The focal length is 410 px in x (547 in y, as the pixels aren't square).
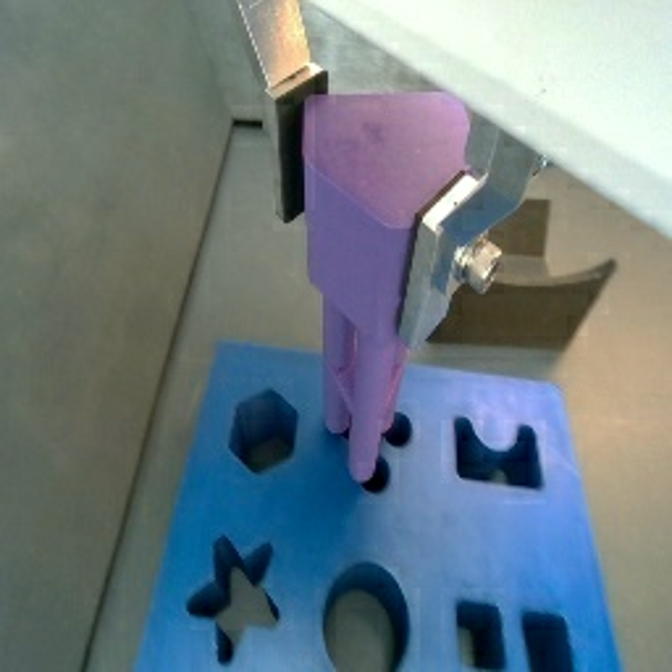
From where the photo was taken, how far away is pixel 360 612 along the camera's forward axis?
0.802 ft

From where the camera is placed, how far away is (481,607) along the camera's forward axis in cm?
21.0

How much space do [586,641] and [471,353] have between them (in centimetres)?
17.4

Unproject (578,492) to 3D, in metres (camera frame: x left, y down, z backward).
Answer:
(-0.144, 0.066, -0.233)

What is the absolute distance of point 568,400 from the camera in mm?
320

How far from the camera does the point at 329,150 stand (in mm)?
139

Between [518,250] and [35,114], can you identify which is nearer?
[35,114]

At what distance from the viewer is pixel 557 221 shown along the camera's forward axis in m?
0.417

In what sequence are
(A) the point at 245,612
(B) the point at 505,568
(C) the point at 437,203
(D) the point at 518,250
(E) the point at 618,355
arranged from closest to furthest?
1. (C) the point at 437,203
2. (B) the point at 505,568
3. (A) the point at 245,612
4. (E) the point at 618,355
5. (D) the point at 518,250

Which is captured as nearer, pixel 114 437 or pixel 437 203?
pixel 437 203

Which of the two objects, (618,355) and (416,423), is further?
(618,355)

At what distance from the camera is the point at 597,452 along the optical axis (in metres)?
0.300

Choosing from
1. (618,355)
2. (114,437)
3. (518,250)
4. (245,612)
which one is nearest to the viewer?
(245,612)

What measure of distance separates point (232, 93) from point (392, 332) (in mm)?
402

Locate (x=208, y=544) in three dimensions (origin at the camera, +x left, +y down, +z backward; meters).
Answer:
(0.063, 0.082, -0.217)

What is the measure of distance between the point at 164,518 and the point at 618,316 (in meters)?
0.391

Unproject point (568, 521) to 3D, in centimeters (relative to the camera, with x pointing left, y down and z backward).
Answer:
(-13.3, 7.6, -22.6)

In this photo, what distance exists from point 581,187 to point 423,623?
40.5cm

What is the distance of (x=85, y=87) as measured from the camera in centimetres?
32.7

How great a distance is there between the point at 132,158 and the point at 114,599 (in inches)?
10.06

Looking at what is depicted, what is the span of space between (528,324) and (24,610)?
1.169 feet

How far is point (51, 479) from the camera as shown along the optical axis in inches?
9.39

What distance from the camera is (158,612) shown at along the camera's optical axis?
0.659ft
